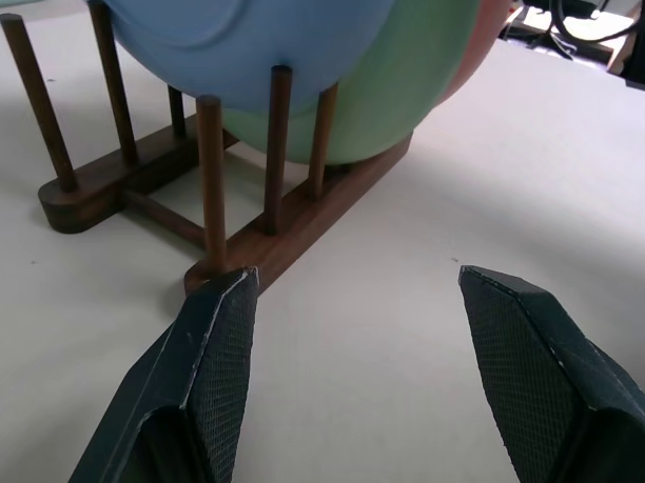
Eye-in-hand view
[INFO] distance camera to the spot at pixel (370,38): 15.1 centimeters.
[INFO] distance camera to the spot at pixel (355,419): 15.1 centimeters.
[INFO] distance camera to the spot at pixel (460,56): 17.7 centimeters.
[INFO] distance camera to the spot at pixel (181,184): 24.7 centimeters.
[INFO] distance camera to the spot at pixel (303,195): 22.3 centimeters.
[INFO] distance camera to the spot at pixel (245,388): 8.8 centimeters.
